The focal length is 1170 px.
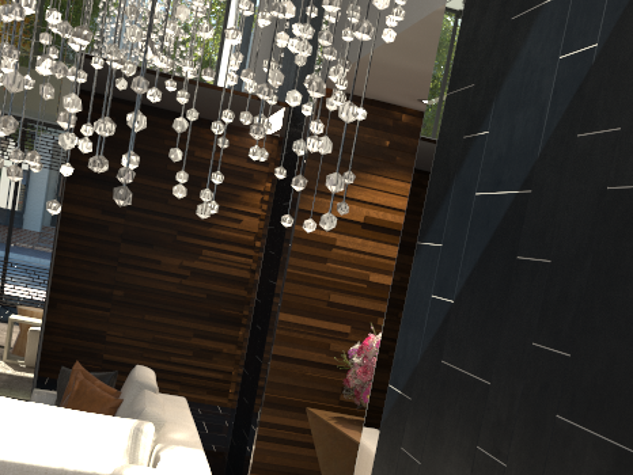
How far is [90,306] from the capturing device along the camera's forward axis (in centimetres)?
1206

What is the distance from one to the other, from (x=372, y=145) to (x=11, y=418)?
3.69 metres

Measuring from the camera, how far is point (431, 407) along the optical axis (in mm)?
3904

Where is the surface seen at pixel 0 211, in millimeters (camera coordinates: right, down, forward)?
(-2280, -149, 9069)

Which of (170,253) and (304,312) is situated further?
(170,253)

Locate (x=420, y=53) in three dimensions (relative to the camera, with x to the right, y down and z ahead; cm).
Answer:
(52, -89, 607)

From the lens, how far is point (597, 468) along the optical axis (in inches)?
98.7

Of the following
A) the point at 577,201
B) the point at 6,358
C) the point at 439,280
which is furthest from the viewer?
the point at 6,358

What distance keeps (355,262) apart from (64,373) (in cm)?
204

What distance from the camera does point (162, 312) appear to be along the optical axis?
39.9 feet

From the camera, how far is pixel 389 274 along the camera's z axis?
8114mm

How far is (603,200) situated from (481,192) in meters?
1.04

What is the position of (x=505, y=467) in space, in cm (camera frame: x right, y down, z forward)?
(51, 61, 308)

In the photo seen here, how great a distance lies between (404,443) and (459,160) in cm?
101

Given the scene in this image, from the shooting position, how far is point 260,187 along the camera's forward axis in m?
12.3

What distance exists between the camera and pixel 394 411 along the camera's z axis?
14.4 ft

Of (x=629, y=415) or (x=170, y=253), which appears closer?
(x=629, y=415)

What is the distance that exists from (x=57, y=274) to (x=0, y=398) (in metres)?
6.94

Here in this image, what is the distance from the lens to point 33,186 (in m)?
9.10

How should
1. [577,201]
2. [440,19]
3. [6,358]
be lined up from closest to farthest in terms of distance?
[577,201] → [440,19] → [6,358]

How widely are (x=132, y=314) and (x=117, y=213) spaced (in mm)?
988

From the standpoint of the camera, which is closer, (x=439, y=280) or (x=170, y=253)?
(x=439, y=280)

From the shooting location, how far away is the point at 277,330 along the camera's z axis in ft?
26.3
